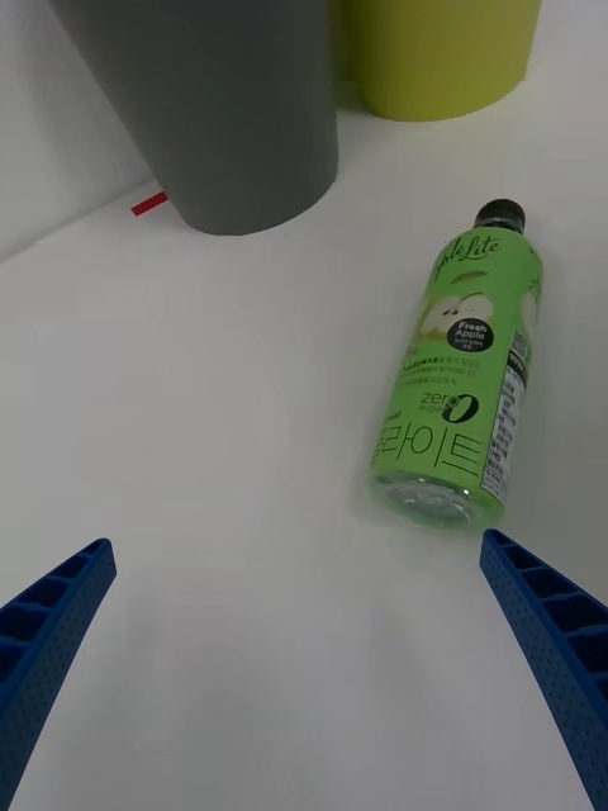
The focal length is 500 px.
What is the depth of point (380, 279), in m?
0.355
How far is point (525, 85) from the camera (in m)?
0.442
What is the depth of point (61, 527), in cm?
30.7
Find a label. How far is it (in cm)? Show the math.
Location: (459, 369)
Edges: (410, 341), (527, 373)
Size in pixels = √((527 − 410)² + (373 − 341)²) = 121 px
Actual size ≈ 5.8 cm
Distance = focal length × actual size / size in pixels = 500 × 5.8 / 121 = 24.0 cm
